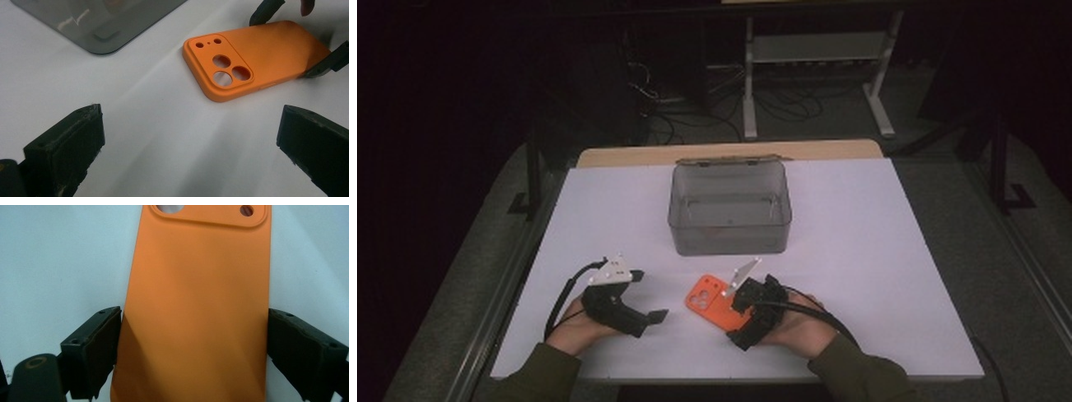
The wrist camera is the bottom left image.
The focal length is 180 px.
As far as I can tell, the orange phone case at [198, 307] is 3.2 inches from the camera.
As far as I can tell, the surface at [216, 382] is 2.9 inches from the camera.
As far as I can tell, the surface at [28, 261] is 4.3 inches from the camera.
As far as I can tell, the surface at [101, 231] is 4.5 inches from the camera.
As far as I can tell, the surface at [328, 304] is 4.1 inches from the camera.
As far as I can tell, the surface at [129, 317] is 3.2 inches from the camera.
The depth at the surface at [233, 233] is 3.4 inches.
The z-distance from the camera to the surface at [240, 224] is 3.4 inches.
